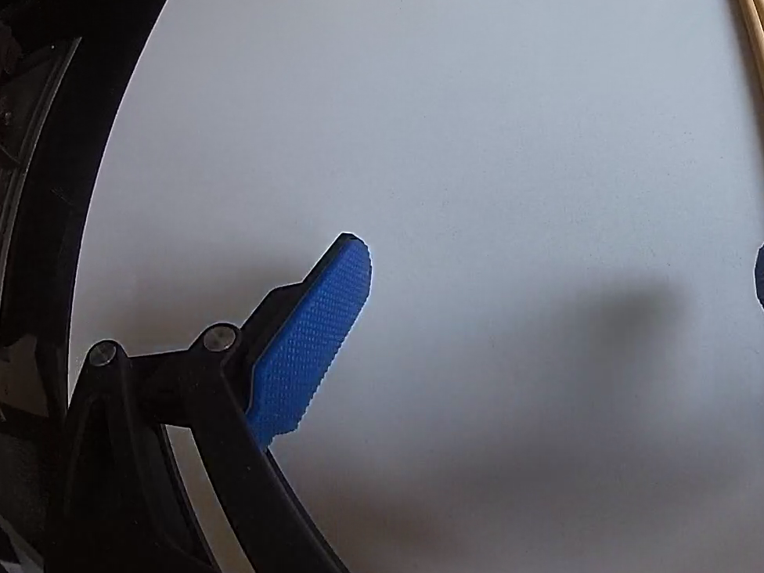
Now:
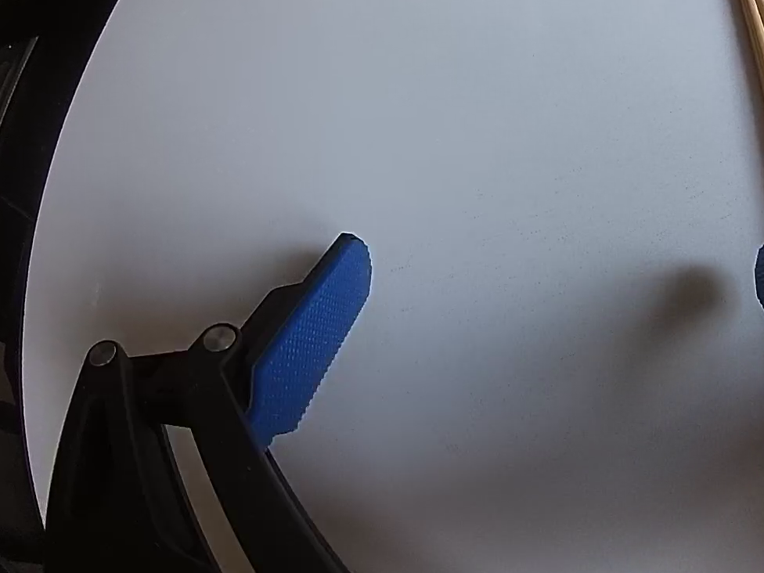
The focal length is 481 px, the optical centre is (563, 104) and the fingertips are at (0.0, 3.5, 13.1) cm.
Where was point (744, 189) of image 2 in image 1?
[744, 185]
